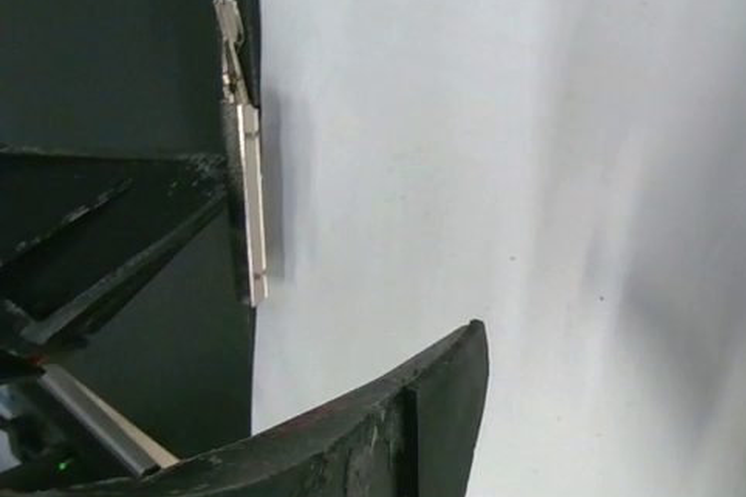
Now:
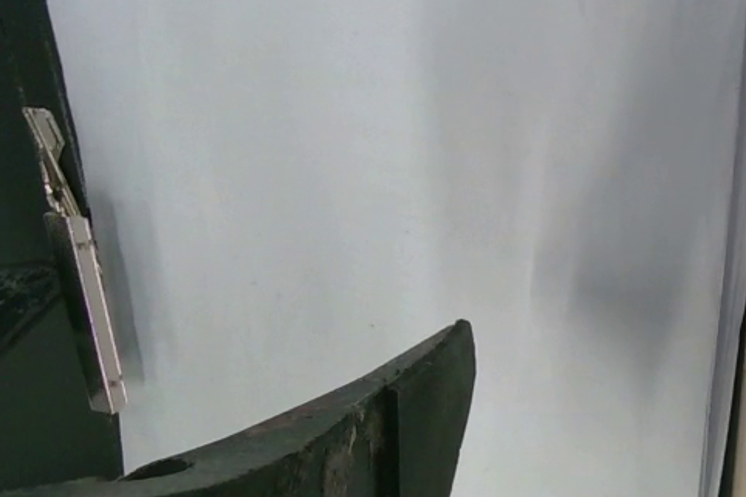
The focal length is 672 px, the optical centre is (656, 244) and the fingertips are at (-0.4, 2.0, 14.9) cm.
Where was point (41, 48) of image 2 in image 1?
out of view
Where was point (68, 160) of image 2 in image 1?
[247, 52]
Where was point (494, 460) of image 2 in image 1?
[603, 425]
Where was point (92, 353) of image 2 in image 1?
[242, 244]
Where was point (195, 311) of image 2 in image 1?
[339, 215]
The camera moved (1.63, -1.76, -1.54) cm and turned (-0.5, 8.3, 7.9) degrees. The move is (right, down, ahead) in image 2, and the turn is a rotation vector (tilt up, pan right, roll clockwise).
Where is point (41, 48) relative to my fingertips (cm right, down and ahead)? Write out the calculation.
In image 1: out of view, so can't triangulate
Depth by eye ≈ 21.3 cm
Right of the camera ≈ -19.8 cm
Down from the camera ≈ -6.3 cm
Offset = (right, down, depth) - fingertips = (-19.8, -6.3, 21.3) - (-0.4, 2.0, 14.9) = (-19.4, -8.3, 6.4) cm
Is that point where the fingertips would close? no
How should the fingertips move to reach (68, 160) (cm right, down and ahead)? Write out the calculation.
In image 1: (247, 52)
Lens distortion: small
With the camera's turn undone = (247, 52) rotated by (0.5, -8.3, -7.9) degrees = (72, 96)
Disparity in y = 96 - 160 = -64 px
Pixels from centre = 96 - 244 = -148 px
Depth = (focal length · move down - pixels from centre · move ahead) / disparity = (672 · (-1.76) - (-148) · (-1.54)) / (-64) = (-1182.72 - 227.92) / (-64) = -1410.64 / (-64) = 22.0 cm
Right of the camera ≈ -19.6 cm
Down from the camera ≈ -2.8 cm
Offset = (right, down, depth) - fingertips = (-19.6, -2.8, 22.0) - (-0.4, 2.0, 14.9) = (-19.2, -4.8, 7.1) cm
Is that point where the fingertips would close? no
